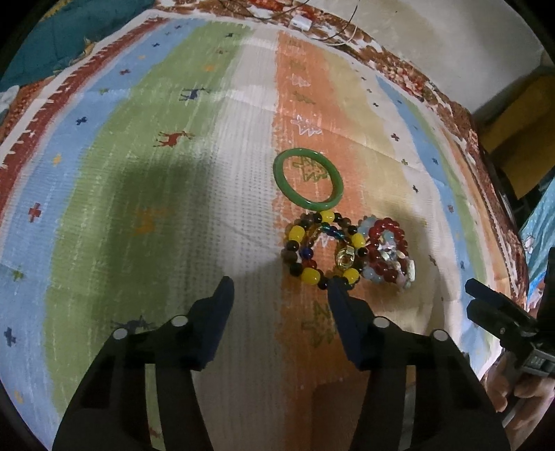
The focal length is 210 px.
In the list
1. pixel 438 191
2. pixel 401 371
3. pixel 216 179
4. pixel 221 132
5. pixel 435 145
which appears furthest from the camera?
pixel 435 145

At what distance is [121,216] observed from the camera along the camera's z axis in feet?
0.414

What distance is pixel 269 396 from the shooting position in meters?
0.116

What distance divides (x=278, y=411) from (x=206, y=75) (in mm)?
368

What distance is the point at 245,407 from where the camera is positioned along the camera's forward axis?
4.17 inches

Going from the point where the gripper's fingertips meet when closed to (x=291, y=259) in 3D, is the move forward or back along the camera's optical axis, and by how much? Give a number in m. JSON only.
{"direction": "forward", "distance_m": 0.030}

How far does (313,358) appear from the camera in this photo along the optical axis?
0.142m

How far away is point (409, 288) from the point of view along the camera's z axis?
20.4cm

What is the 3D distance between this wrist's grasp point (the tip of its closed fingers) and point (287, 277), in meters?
0.029

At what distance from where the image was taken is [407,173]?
0.971ft

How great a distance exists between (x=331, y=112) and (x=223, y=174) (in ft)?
0.690

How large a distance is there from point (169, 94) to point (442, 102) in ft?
3.693

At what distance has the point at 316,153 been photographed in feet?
0.714

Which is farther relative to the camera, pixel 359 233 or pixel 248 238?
pixel 359 233

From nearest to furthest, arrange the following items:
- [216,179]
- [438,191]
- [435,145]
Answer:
1. [216,179]
2. [438,191]
3. [435,145]

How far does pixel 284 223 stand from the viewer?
0.177 meters

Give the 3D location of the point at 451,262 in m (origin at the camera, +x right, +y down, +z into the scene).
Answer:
(0.273, 0.052, 0.261)

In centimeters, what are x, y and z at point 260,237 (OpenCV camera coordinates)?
(-1.6, 0.6, 16.3)

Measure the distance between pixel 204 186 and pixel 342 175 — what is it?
0.152 meters

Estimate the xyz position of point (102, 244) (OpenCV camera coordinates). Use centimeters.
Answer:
(-12.8, 1.1, 11.3)

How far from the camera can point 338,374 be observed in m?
0.143

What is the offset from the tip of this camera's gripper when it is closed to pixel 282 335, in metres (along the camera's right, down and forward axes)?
(0.001, 0.041, 0.009)

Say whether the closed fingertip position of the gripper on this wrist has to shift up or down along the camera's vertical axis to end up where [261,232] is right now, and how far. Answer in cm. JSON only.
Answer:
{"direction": "up", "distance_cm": 3.2}

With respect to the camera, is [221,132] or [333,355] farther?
[221,132]

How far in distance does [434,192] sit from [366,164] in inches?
7.11

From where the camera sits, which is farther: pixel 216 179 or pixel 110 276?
pixel 216 179

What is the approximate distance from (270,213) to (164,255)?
0.090 metres
